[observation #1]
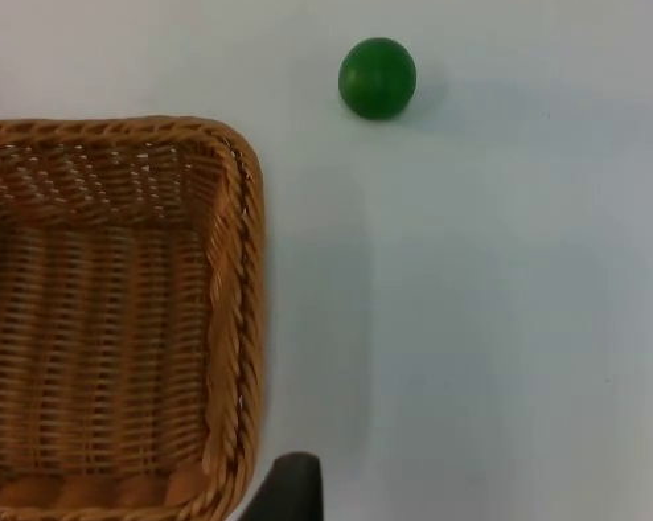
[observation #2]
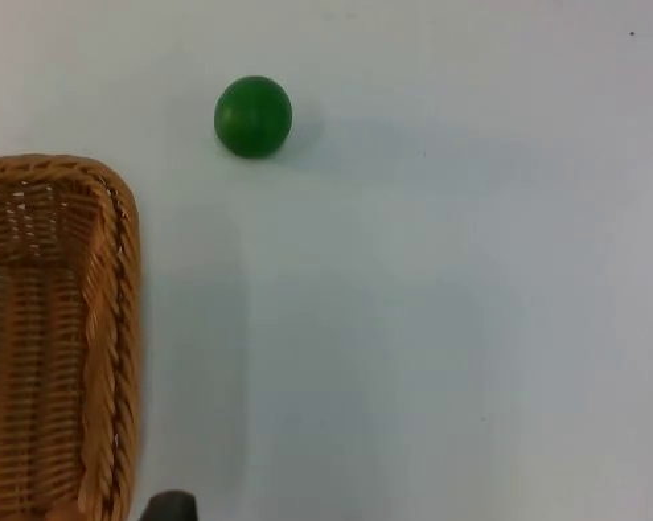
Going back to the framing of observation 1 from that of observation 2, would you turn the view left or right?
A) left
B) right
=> A)
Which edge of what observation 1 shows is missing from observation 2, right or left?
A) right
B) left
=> B)
